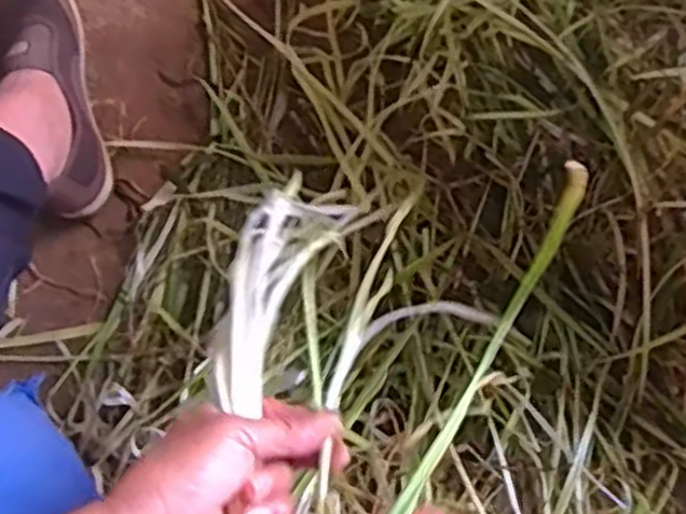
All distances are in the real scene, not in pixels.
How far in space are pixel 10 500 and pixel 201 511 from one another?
4.33 inches

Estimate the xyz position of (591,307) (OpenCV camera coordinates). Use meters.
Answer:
(0.212, 0.043, 0.701)

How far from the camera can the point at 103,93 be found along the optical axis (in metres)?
0.801

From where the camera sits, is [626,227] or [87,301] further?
[87,301]

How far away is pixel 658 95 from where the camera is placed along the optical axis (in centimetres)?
58.7

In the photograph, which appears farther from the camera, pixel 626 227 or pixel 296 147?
pixel 296 147

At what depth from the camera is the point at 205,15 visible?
82.8 cm

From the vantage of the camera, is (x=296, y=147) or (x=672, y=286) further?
(x=296, y=147)

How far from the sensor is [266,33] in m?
0.818

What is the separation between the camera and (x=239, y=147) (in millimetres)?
773

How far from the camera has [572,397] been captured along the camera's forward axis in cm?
68.4

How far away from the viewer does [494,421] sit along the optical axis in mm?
670

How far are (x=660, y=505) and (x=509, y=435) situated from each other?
13.4 centimetres

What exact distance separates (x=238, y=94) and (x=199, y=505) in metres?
0.491

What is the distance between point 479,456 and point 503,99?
1.000 ft

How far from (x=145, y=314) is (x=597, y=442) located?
403mm

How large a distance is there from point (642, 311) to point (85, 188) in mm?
482

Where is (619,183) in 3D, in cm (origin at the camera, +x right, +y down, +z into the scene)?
(22.5, -6.0, 66.6)

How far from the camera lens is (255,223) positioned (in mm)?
557

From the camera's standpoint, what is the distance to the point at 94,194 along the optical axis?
741 millimetres

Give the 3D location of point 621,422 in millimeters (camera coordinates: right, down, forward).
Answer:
(232, 138, 682)
